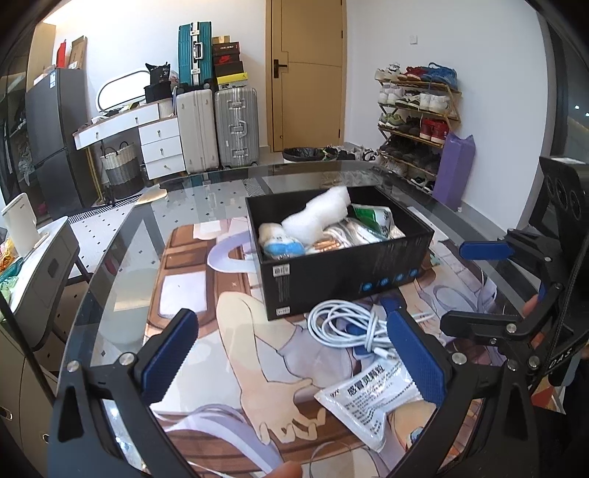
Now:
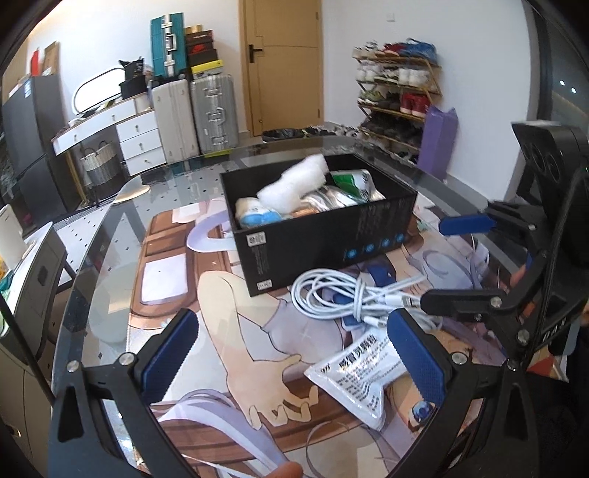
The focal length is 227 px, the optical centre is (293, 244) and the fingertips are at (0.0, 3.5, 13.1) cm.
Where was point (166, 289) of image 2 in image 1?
[185, 305]
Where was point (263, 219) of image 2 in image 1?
[287, 249]
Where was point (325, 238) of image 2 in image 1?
[344, 271]
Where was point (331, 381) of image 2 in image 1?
[338, 405]
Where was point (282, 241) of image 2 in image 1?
[304, 273]
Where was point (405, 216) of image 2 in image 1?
[420, 253]
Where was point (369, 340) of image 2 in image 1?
[377, 370]
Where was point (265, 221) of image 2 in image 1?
[289, 252]
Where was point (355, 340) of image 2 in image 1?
[364, 368]
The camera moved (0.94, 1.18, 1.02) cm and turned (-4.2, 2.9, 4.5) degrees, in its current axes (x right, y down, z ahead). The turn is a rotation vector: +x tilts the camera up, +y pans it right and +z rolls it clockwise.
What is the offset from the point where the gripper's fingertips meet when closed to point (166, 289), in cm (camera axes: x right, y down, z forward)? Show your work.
Match in image 1: (185, 305)
Lens distortion: too large to triangulate
Depth by eye ≈ 20.3 cm
Right of the camera ≈ -13.0 cm
Down from the camera ≈ 4.6 cm
From the fingertips = (right, down, depth) - fingertips = (-13.0, 4.6, 20.3) - (0.0, 3.5, 13.1) = (-13.0, 1.1, 7.2) cm
Between the fingers? no
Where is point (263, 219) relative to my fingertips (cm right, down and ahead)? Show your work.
Match in image 1: (287, 249)
Lens distortion: small
Corrected for the turn = (287, 249) rotated by (4.2, -2.9, -4.5) degrees = (275, 233)
Shift in y = 233 - 219 = 14 px
Pixels from centre = 233 - 244 = -11 px
Depth = (focal length · move down - pixels from centre · move ahead) / shift = (227 · 1.18 - (-11) · 1.02) / 14 = (267.86 - (-11.22)) / 14 = 279.08 / 14 = 19.9 cm
Right of the camera = (x - centre x) · depth / focal length = (263 - 293) · 19.9 / 227 = -2.6 cm
Down from the camera = (y - centre y) · depth / focal length = (219 - 244) · 19.9 / 227 = -2.2 cm
From the fingertips = (right, down, depth) - fingertips = (-2.6, -2.2, 19.9) - (0.0, 3.5, 13.1) = (-2.6, -5.7, 6.8) cm
Between the fingers? no
